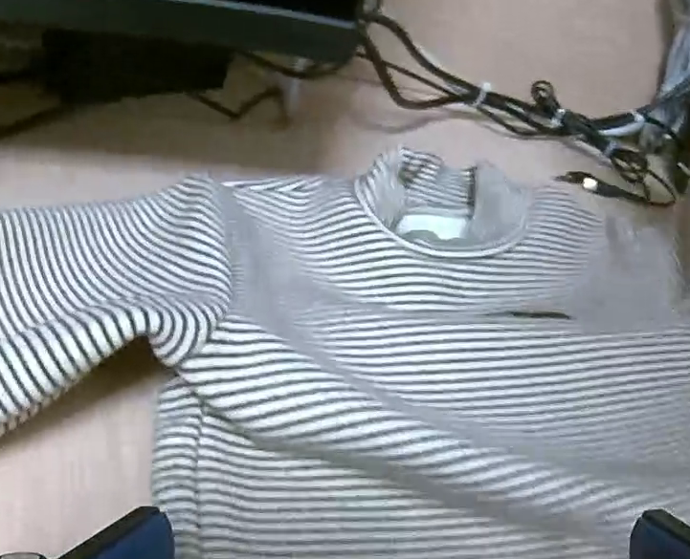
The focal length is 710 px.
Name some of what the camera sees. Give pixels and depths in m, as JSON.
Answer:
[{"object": "counter", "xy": [15, 525], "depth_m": 0.169}]

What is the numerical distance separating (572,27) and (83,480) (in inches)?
19.03

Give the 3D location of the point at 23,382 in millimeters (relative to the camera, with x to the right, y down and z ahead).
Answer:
(-89, 26, 183)

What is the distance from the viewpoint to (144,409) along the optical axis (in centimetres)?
21.6

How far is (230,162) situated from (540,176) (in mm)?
230

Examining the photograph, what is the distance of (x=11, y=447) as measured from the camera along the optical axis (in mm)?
188

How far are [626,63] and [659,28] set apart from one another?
0.042 m

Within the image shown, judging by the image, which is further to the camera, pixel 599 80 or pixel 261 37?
pixel 599 80

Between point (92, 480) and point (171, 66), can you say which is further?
point (171, 66)

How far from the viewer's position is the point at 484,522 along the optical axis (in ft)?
0.655

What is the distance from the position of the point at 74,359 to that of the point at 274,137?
0.249 metres

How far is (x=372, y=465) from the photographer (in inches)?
7.99

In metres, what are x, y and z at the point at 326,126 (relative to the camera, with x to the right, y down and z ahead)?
(-0.012, -0.097, 0.449)

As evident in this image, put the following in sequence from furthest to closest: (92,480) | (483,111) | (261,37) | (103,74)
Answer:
(483,111), (103,74), (261,37), (92,480)

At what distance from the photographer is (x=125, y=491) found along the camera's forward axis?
18.9cm

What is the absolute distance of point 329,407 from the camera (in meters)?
0.207

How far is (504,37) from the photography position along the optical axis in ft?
1.692

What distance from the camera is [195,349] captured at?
0.205m
